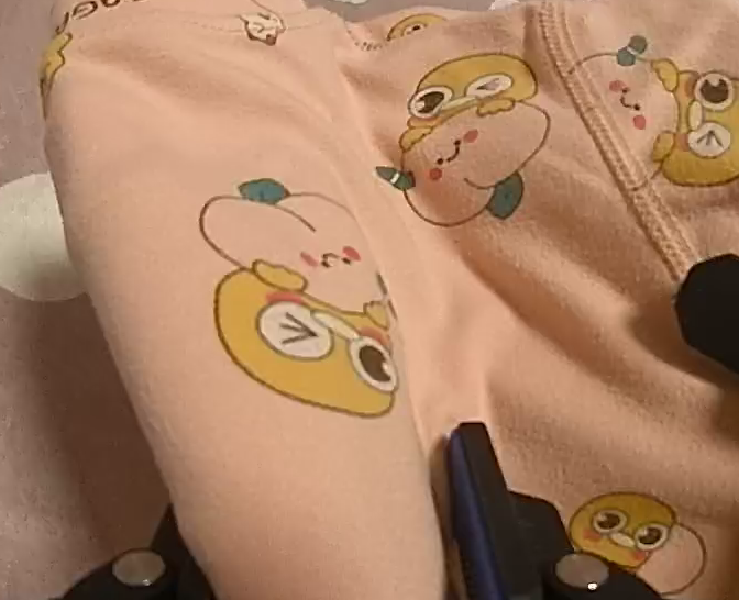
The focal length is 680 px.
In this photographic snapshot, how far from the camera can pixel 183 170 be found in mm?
110

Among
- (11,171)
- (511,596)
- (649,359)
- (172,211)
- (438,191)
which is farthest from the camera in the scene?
(11,171)

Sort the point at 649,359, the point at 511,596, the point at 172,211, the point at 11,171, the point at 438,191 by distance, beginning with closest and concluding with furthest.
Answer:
the point at 511,596
the point at 172,211
the point at 649,359
the point at 438,191
the point at 11,171

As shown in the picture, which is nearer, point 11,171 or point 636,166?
point 636,166

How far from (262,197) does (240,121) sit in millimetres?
20

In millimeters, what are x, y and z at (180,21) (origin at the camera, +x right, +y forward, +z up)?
(-41, 133, 60)

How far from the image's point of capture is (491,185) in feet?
0.47

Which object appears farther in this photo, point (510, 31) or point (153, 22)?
point (510, 31)

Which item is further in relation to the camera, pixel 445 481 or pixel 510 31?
pixel 510 31

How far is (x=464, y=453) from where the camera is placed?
0.351ft

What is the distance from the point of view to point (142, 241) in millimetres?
99

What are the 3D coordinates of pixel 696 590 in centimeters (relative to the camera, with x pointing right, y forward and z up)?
(6.5, 11.6, -5.9)

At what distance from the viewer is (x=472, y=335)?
13.5cm

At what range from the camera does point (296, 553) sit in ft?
0.26

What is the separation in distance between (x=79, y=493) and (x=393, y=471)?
14.8 cm

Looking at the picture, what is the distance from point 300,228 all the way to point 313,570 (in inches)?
2.29

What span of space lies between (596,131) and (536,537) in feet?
0.30

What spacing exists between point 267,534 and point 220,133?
0.242ft

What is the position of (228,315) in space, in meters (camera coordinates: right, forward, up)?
(-0.020, 0.095, -0.002)

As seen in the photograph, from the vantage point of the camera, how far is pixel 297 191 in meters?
0.12

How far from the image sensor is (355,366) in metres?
0.10

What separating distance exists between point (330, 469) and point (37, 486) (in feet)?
0.50

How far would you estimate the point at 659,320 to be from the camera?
12.5 centimetres
